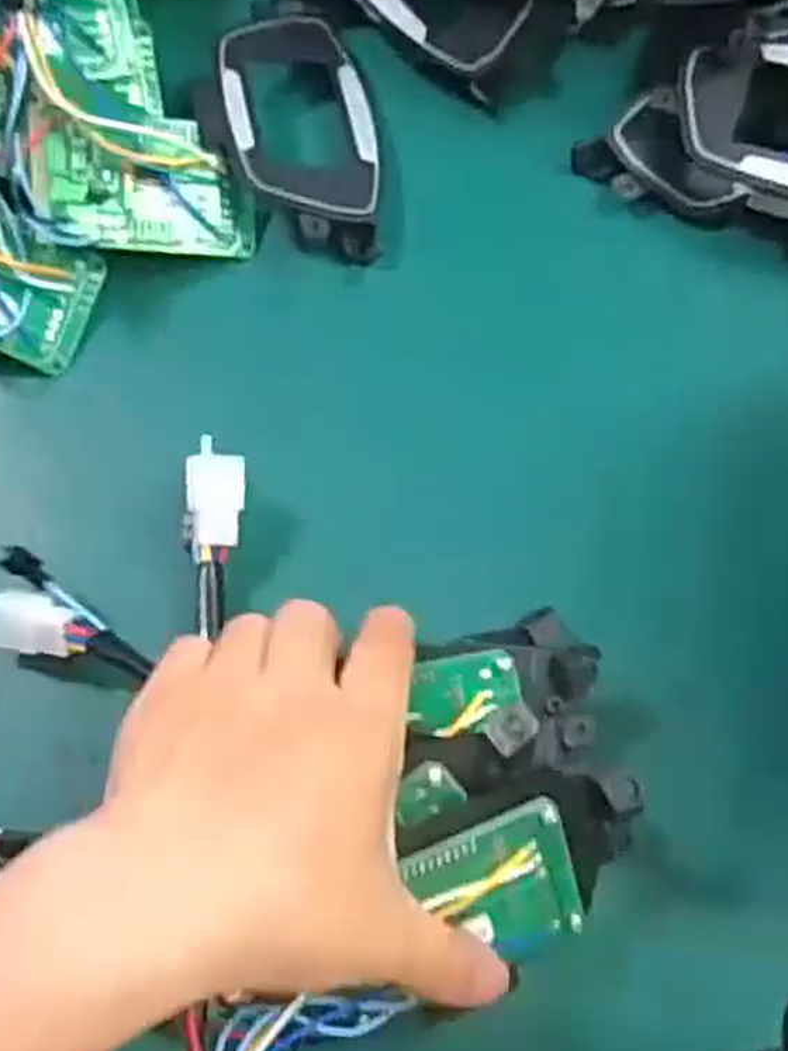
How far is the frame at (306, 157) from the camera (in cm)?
42.8
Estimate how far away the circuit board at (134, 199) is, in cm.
40.7
